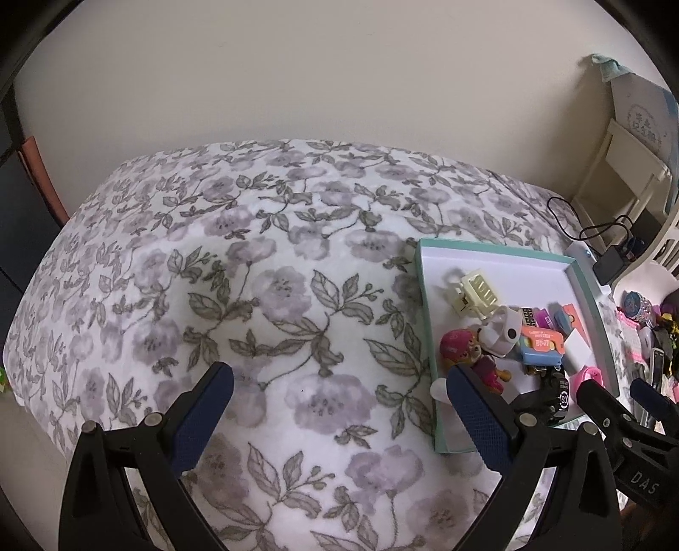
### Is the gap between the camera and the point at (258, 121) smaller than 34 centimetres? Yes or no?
No

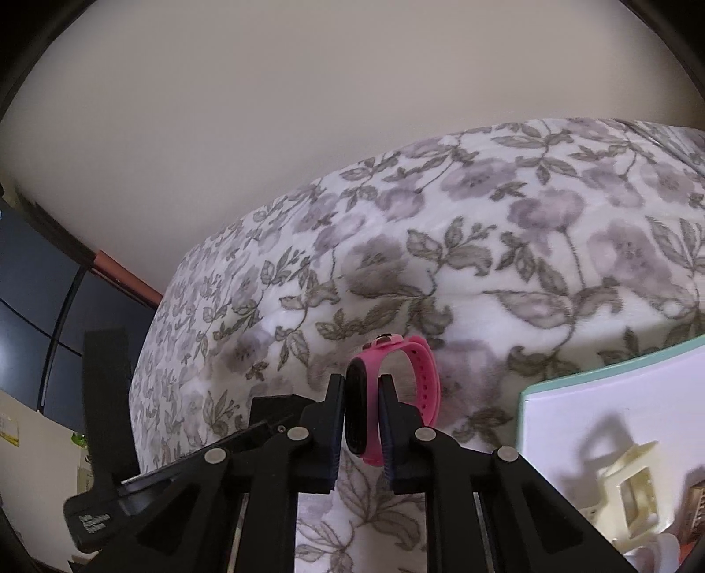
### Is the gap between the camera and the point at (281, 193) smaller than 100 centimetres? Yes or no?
Yes

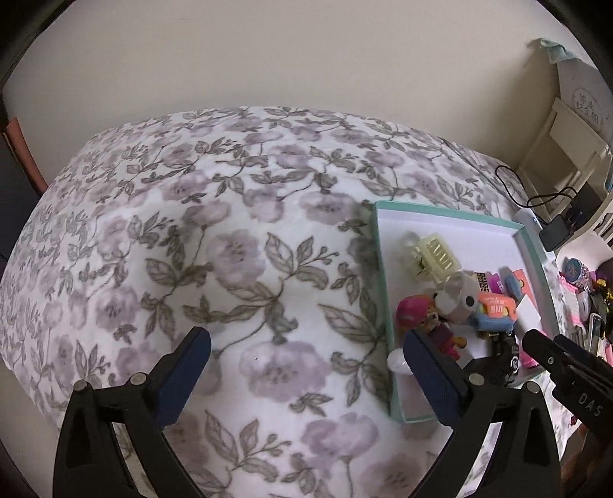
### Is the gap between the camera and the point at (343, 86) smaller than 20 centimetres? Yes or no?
No

